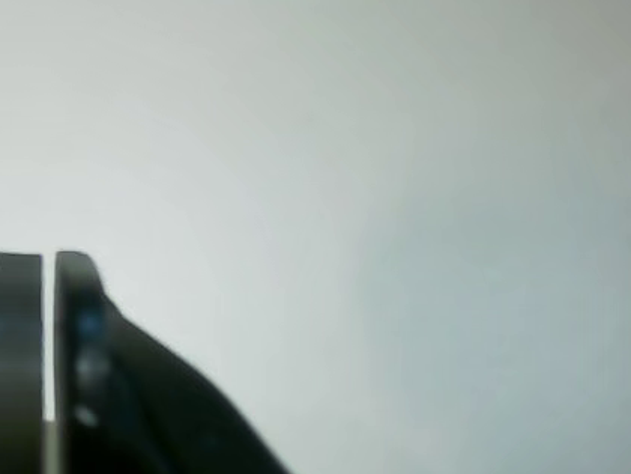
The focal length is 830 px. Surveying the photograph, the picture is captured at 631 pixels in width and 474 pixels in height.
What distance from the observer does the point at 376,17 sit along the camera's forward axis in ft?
0.753

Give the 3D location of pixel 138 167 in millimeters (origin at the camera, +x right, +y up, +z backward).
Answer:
(-45, 18, -210)

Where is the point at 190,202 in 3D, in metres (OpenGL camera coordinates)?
(-0.032, 0.009, -0.210)

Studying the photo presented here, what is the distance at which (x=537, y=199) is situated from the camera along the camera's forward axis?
22.4 cm

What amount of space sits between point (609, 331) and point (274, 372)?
0.078 m

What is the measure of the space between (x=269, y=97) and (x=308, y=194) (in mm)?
27

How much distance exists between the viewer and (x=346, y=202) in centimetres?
21.7

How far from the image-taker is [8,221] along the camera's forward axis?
0.197 meters

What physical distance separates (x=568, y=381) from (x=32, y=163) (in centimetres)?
14.0

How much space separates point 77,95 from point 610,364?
14.5cm

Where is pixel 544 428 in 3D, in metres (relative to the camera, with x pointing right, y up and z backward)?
(0.052, -0.046, -0.211)

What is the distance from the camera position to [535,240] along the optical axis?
0.726 ft

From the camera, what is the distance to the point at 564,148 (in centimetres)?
22.8

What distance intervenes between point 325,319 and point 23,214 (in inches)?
3.12

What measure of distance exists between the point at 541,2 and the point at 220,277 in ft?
0.349

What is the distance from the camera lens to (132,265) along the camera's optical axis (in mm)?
202

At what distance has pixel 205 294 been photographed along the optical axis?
0.670 ft

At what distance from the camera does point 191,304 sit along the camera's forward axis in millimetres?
203
